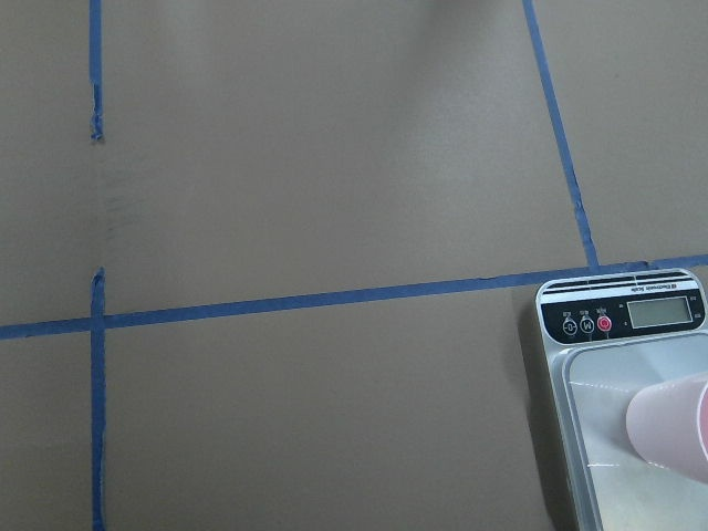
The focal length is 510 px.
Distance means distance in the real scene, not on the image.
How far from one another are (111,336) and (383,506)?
234 millimetres

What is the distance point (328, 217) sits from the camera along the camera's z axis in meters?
0.42

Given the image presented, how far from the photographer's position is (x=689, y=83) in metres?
0.50

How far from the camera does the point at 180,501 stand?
0.36 m

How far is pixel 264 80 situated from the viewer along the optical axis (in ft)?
1.46

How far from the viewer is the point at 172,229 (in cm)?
40.4

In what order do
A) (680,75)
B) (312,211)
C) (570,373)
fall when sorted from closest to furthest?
(570,373)
(312,211)
(680,75)

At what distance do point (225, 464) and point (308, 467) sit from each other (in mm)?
59

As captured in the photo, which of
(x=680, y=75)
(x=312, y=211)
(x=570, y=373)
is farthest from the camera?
(x=680, y=75)

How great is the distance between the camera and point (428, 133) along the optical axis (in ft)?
1.48

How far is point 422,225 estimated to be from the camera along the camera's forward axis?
0.43 metres

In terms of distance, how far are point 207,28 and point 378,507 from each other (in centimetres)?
41.7

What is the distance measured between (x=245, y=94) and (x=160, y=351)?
22.3cm

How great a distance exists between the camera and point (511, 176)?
0.45 m

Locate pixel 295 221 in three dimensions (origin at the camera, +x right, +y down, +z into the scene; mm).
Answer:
(-47, -38, 417)

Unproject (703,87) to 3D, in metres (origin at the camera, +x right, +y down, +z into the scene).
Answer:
(0.340, -0.176, 0.499)

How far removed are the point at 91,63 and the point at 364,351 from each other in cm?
32.9

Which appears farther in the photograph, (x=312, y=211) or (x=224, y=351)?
(x=312, y=211)

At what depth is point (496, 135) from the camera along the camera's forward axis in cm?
45.8

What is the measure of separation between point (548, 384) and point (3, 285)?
0.41 metres

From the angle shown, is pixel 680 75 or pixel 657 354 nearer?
pixel 657 354

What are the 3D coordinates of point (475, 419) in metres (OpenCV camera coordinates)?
(0.093, 0.116, 0.396)
